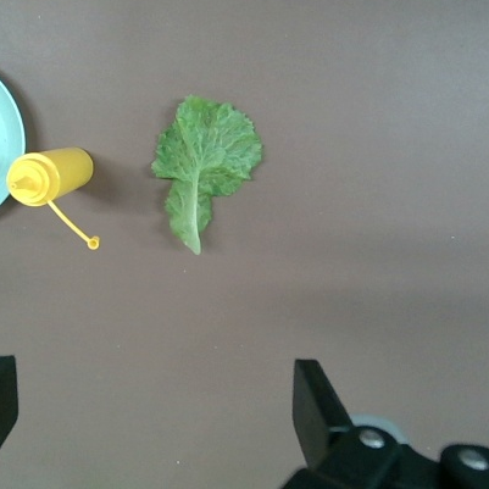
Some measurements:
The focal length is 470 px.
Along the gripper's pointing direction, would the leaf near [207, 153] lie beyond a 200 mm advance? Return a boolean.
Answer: True
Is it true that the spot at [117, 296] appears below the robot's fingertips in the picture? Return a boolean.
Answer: False
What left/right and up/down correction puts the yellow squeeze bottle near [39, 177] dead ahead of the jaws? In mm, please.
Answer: 116 left / 49 up
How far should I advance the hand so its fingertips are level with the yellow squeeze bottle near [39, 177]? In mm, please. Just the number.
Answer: 247
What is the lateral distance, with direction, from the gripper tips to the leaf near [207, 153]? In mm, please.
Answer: 33 right
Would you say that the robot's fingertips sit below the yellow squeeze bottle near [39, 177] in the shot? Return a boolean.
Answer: True
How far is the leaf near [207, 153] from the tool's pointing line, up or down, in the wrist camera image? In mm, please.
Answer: 67 up
